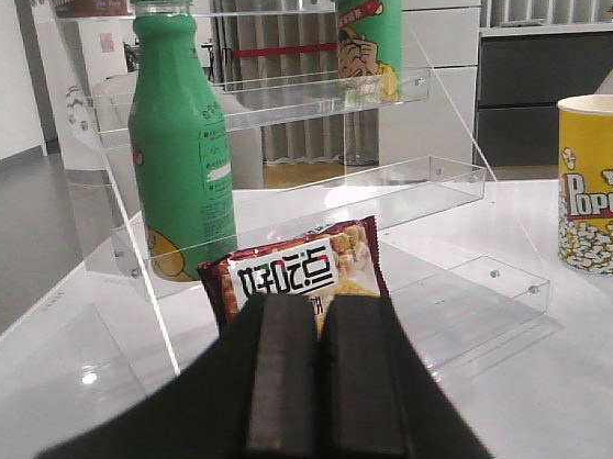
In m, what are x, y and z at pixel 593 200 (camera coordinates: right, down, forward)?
(0.289, -0.029, 0.537)

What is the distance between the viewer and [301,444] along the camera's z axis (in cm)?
7.3

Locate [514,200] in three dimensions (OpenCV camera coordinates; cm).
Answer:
(31.4, -4.4, 80.6)

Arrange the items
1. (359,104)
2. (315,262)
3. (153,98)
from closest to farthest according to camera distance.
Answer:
(153,98) < (315,262) < (359,104)

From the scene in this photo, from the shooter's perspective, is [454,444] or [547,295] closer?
[454,444]

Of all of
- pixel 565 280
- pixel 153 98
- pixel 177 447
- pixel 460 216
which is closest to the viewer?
pixel 177 447

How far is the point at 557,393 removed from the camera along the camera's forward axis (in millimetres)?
400

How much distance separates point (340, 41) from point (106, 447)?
50.9 cm

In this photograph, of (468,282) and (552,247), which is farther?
(552,247)

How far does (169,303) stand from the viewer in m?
0.57

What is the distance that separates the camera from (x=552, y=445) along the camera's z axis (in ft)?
1.16

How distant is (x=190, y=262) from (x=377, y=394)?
31.0 centimetres

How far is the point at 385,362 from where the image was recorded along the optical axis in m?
0.09

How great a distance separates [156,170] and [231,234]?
7.1 centimetres

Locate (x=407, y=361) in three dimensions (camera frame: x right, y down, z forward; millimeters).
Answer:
(17, 22, 91)

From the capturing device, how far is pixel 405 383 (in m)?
0.09

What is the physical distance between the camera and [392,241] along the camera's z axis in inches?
27.17

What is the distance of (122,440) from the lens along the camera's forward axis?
0.218ft

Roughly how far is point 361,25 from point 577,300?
1.101ft

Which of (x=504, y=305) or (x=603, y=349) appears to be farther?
(x=504, y=305)

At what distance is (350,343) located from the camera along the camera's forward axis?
9.4 centimetres

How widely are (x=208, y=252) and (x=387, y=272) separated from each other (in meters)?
0.28
